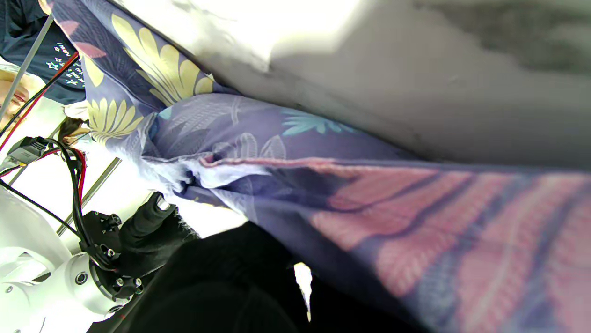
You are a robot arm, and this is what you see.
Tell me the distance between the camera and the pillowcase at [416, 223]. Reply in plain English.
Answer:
From the lens, the pillowcase at [416, 223] is about 59 mm away.
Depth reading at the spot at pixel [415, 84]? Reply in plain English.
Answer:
Looking through the camera, the spot at pixel [415, 84] is about 68 mm away.
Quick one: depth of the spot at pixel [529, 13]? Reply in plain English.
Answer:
Measured from the camera, the spot at pixel [529, 13] is 42 mm away.
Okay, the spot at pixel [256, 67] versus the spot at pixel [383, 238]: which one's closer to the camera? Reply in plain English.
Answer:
The spot at pixel [256, 67] and the spot at pixel [383, 238] differ in depth, and the closer of them is the spot at pixel [383, 238].
